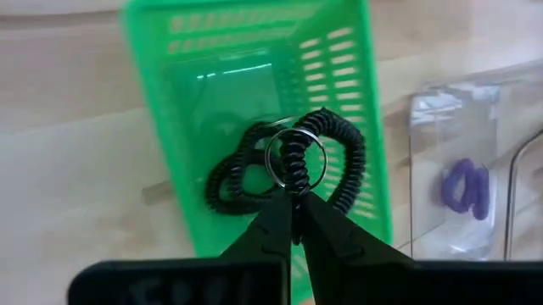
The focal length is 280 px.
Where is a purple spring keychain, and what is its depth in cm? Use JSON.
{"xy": [476, 196], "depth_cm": 28.8}
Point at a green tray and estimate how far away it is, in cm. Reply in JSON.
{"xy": [246, 62], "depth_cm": 18.9}
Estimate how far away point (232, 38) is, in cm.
16.1
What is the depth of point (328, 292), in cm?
7.1
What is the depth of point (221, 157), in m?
0.193
